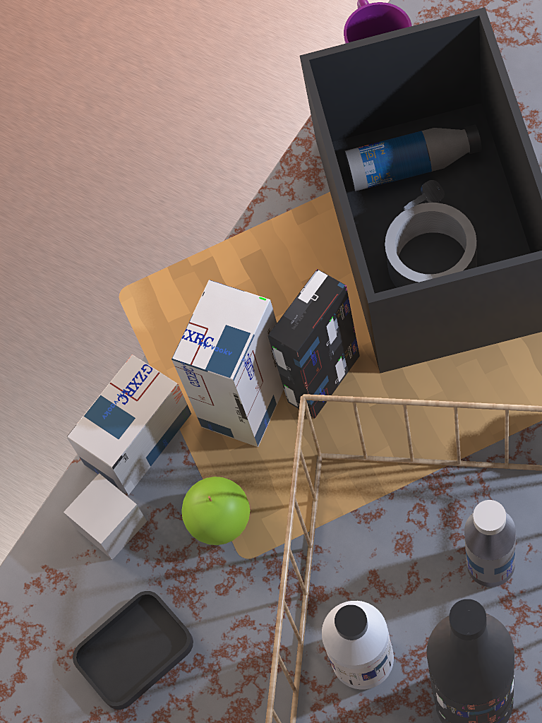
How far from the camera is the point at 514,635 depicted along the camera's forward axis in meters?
1.645

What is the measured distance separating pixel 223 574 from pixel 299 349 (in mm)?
259

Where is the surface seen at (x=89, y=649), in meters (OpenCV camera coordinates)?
(-0.184, 0.291, 1.691)

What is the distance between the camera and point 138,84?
309.7 cm

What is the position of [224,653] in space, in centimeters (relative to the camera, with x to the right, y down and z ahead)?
(-4.7, 29.2, 167.4)

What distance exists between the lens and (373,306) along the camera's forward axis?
1632mm

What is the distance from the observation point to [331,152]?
5.570ft

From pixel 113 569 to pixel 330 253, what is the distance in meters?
0.420

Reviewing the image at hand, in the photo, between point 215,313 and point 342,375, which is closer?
point 215,313

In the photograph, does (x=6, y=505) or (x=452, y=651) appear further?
(x=6, y=505)

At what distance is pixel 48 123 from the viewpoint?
10.130ft

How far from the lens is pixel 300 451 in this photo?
1592 millimetres

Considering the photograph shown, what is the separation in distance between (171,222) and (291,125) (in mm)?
283

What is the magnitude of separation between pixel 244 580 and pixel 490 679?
35.1 centimetres

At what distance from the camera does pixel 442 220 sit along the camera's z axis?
71.07 inches

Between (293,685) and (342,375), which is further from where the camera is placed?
(342,375)

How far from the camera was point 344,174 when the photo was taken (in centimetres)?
187.9
